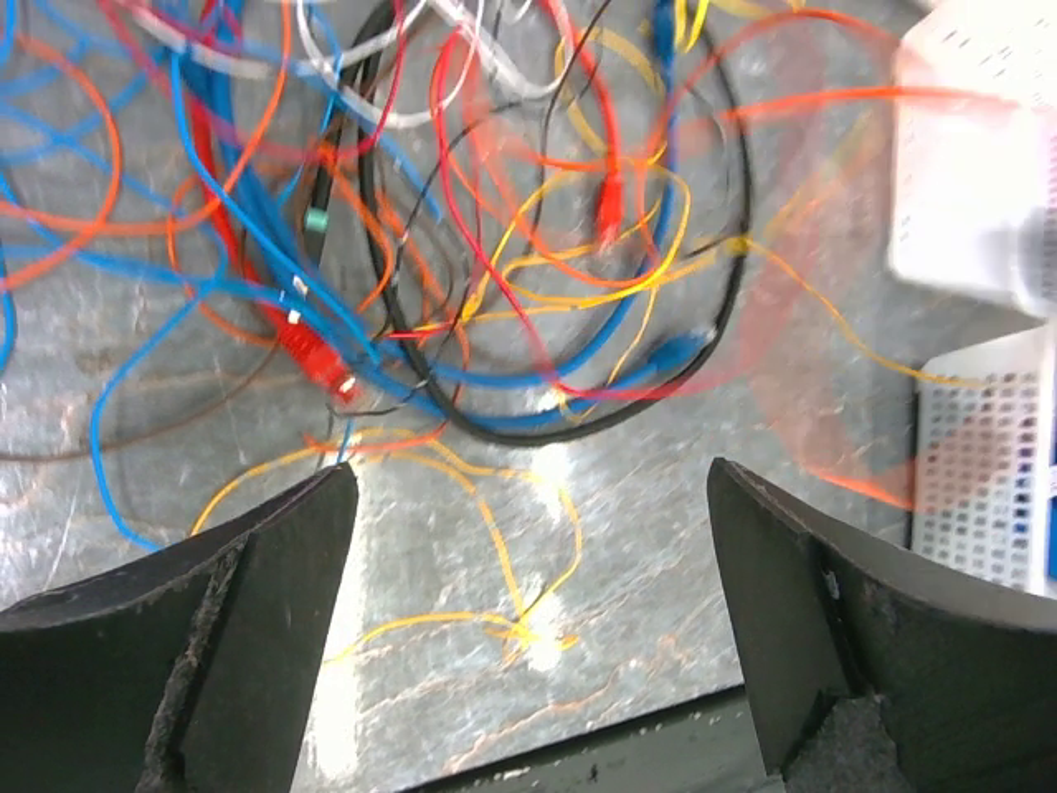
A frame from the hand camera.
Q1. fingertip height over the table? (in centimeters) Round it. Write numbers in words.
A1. Fifteen centimetres.

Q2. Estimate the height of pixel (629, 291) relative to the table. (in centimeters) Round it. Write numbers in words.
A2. Zero centimetres.

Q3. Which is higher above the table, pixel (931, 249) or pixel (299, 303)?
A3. Pixel (931, 249).

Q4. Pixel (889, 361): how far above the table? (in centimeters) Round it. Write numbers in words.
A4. Zero centimetres.

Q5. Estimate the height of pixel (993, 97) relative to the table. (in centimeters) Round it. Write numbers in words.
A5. Nine centimetres.

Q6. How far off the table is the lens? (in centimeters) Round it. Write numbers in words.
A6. Twenty-seven centimetres.

